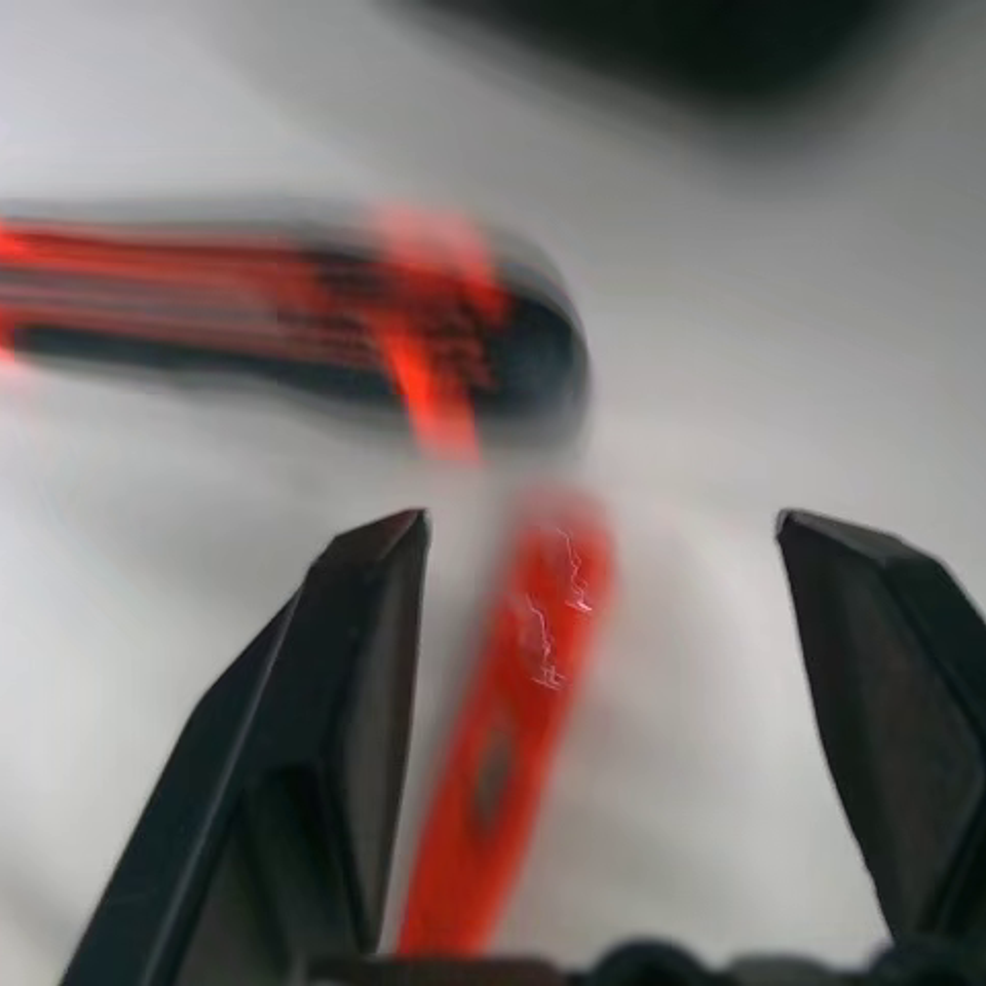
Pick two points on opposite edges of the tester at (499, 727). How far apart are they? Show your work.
Physical size ~ 1.7 cm
Opposite edges: (458, 714), (556, 746)
Size in the image = sqrt((556 - 458)**2 + (746 - 714)**2) = 103 px
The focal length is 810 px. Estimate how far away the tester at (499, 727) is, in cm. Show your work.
Distance = focal length * physical size / size in the image = 810 * 1.7 / 103 = 13.4 cm
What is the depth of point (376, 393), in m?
0.14
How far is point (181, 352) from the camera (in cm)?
14.7
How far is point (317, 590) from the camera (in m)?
0.07
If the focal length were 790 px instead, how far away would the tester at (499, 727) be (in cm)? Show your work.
Distance = focal length * physical size / size in the image = 790 * 1.7 / 103 = 13.0 cm
